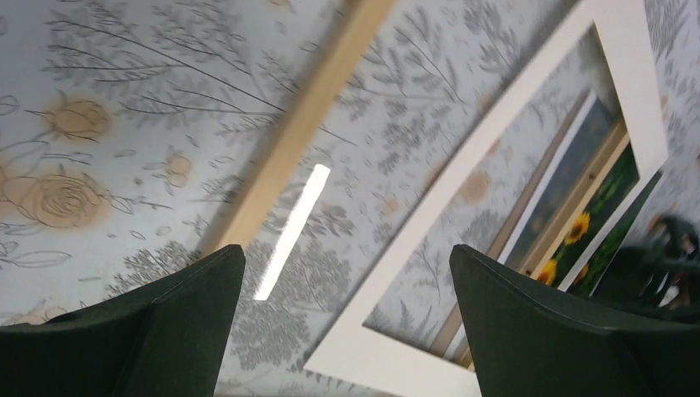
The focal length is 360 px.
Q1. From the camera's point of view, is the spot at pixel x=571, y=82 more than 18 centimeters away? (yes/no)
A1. yes

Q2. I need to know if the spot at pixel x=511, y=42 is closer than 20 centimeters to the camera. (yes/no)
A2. no

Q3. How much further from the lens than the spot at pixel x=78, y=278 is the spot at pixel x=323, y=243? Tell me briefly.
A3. My estimate is 6.9 centimeters.

